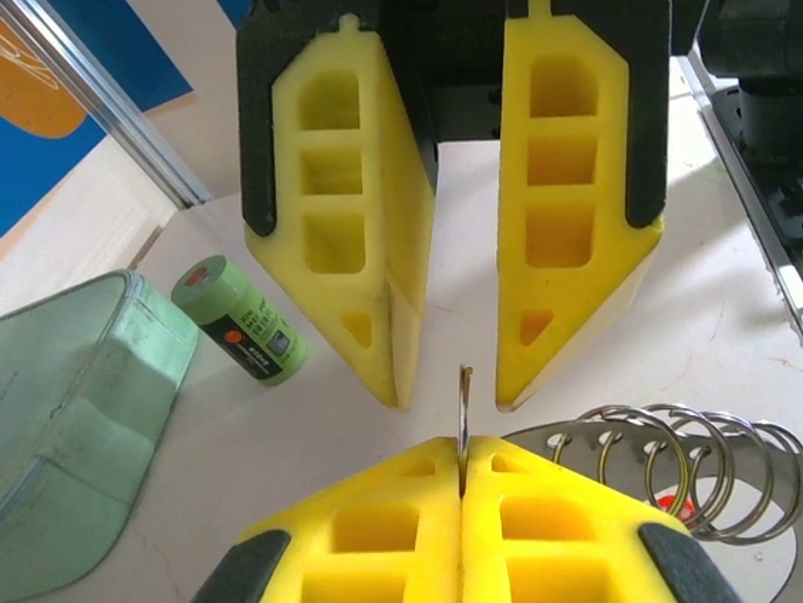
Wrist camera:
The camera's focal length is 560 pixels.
1. To get the green tube centred in the shot as soon as possible, should the camera turn left or right? Answer in JSON.
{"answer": "left"}
2. Hit the green tube from its right side, as seen in the image: would it move toward the picture's middle? Answer in JSON.
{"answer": "no"}
3. With columns numbered from the right edge, is the column shift that would bring the pale green case at (x=71, y=391) to the centre positive or negative? Answer in JSON.
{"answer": "negative"}
